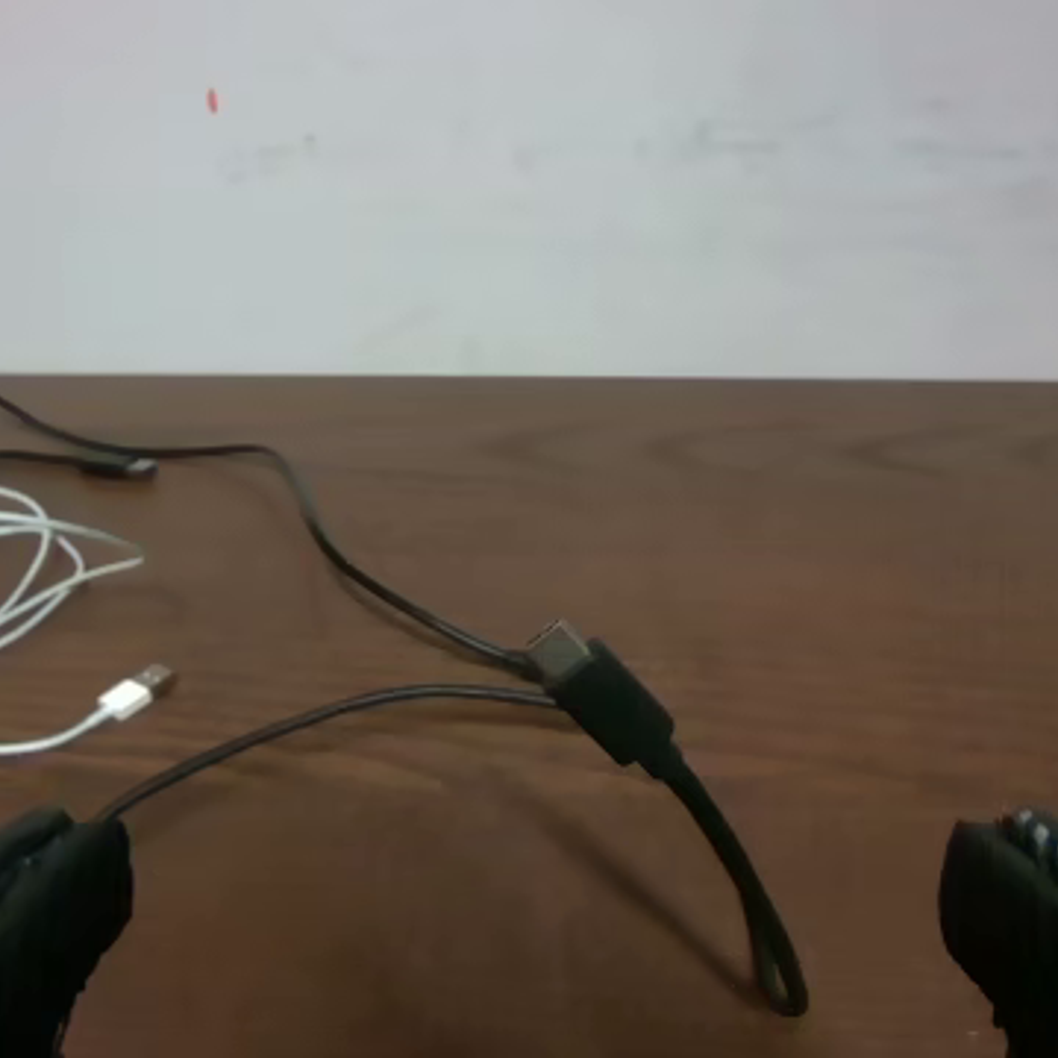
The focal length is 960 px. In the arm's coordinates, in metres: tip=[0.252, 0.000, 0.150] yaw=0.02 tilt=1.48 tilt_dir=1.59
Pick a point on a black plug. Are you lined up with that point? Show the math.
Black plug: pixel (595, 697)
Spot straight below the gripper: below the image
Error right in the image: about 0.010 m
Error up in the image: about 0.052 m
Image right, in the arm's axes = (cos(yaw), sin(yaw)) = (cos(0.02), sin(0.02)) = (1.000, 0.020)
Image up, in the arm's axes = (-sin(yaw), cos(yaw)) = (-0.020, 1.000)
Move = error right * image right + error up * image up = 0.010 * (1.000, 0.020) + 0.052 * (-0.020, 1.000) = (0.009, 0.052) m
New position = tip + move = (0.252, 0.000) + (0.009, 0.052) = (0.261, 0.052) m
Length of the move = sqrt(0.009^2 + 0.052^2) = 0.053 m
Lined up (within 0.02 m)? 0.053 >= 0.02, so no
